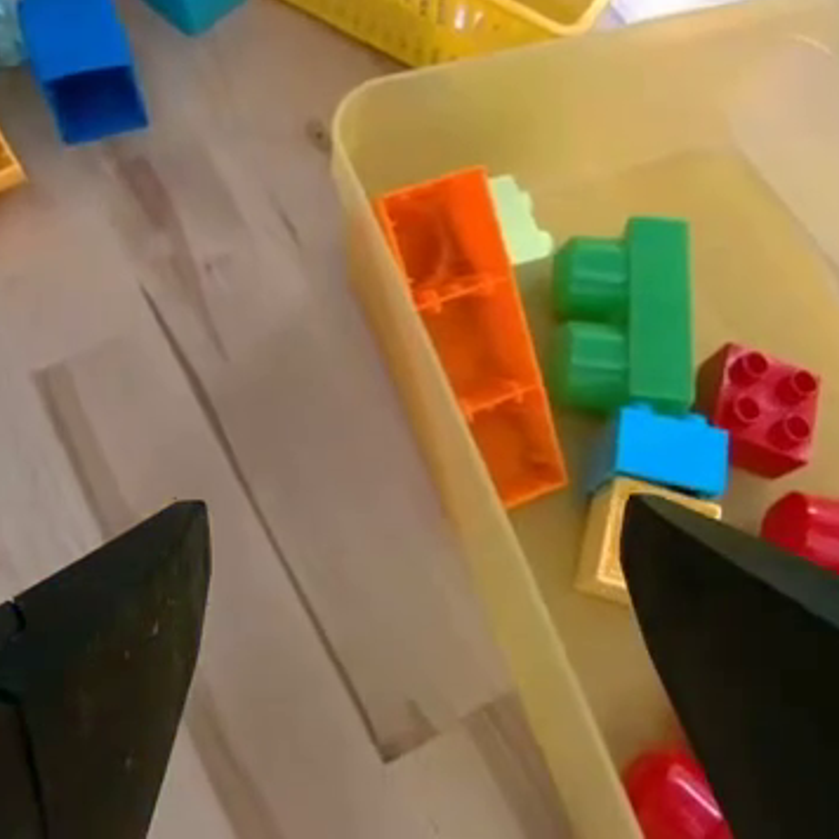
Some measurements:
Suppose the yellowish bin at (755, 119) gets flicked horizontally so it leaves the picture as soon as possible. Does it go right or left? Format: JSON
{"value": "right"}

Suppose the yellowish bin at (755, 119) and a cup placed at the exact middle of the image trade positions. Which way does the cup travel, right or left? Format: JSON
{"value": "right"}

